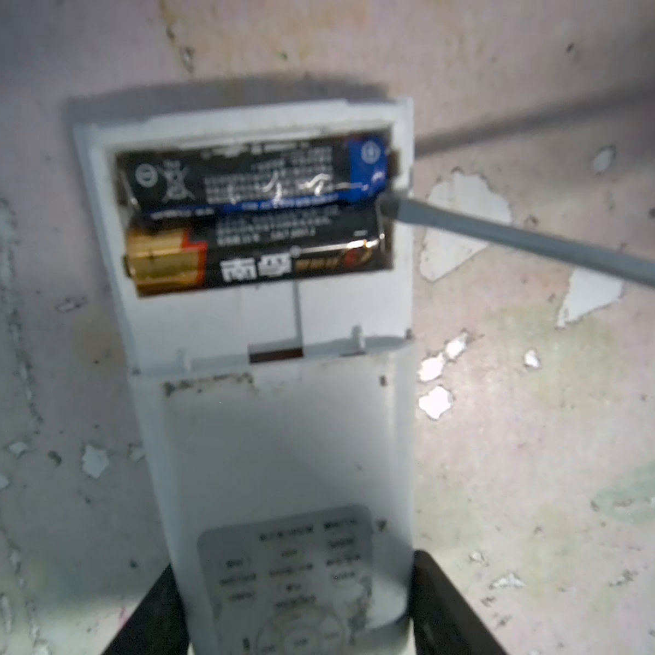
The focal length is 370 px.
Query: To point the jaws dead-on at the gold-ended battery at (257, 255), how much should they move horizontally and vertically in the gripper frame in mm? A rough figure will do.
Result: left by 6mm, then up by 74mm
